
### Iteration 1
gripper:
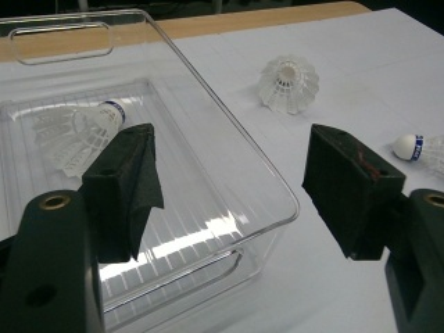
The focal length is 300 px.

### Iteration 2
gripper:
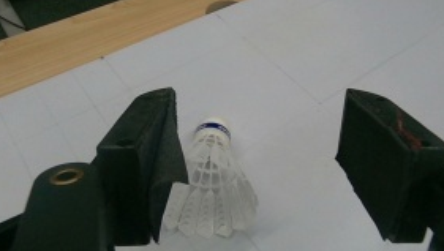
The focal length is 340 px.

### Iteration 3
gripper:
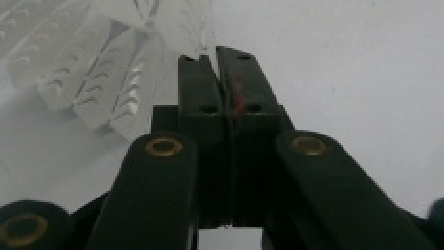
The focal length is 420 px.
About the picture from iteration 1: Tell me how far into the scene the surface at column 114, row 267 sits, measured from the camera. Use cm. about 20 cm
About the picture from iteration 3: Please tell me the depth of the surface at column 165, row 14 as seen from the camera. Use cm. about 11 cm
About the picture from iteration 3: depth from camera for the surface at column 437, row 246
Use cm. about 6 cm
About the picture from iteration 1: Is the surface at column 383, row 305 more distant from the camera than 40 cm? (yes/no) no
